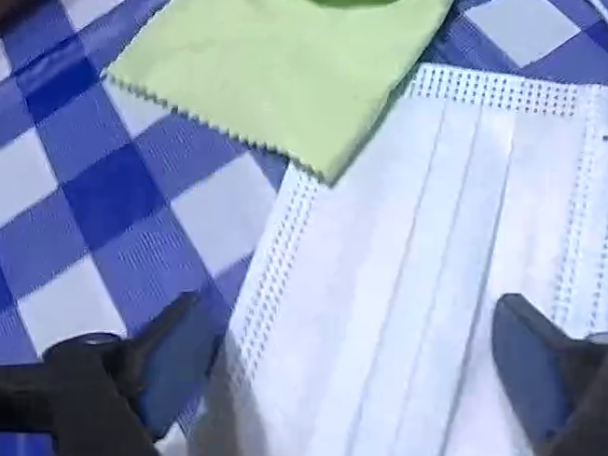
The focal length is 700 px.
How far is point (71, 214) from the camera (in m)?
0.196
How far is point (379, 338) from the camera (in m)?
0.166
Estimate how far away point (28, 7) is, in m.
0.243
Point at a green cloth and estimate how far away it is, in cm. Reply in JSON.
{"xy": [312, 6], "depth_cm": 21.9}
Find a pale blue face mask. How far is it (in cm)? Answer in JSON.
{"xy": [353, 381], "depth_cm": 16.2}
